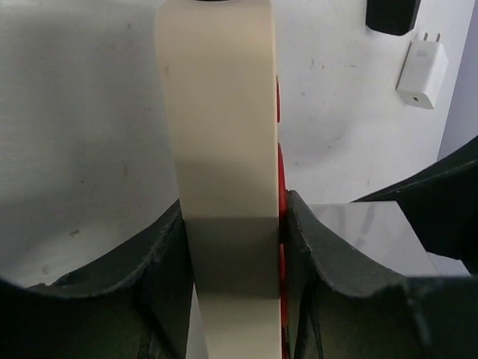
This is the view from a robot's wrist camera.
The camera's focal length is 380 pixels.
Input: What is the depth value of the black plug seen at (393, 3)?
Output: approximately 27.8 cm
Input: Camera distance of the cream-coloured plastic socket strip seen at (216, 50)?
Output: approximately 8.7 cm
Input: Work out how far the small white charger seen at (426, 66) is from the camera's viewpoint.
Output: approximately 37.4 cm
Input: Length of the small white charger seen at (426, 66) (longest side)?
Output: approximately 6.9 cm
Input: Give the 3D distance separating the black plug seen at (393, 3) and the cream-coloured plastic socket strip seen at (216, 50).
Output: approximately 23.2 cm
